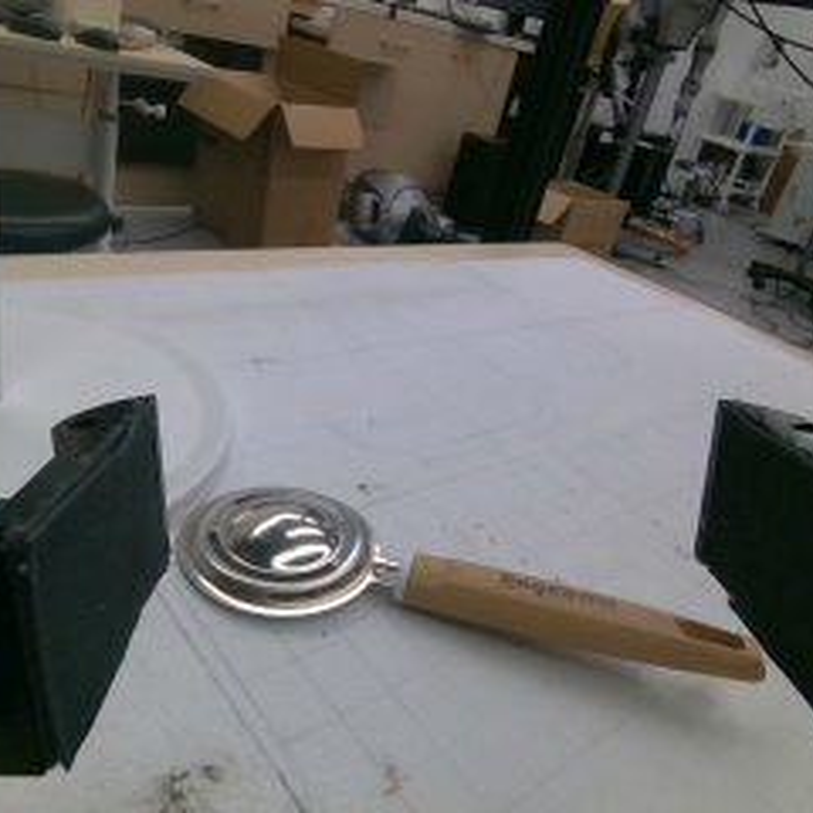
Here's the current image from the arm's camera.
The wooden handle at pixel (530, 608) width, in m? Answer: 0.018 meters or so.
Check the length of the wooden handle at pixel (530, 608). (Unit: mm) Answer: Maybe 119 millimeters.
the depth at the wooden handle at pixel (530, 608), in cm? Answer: Close to 24.9 centimeters.
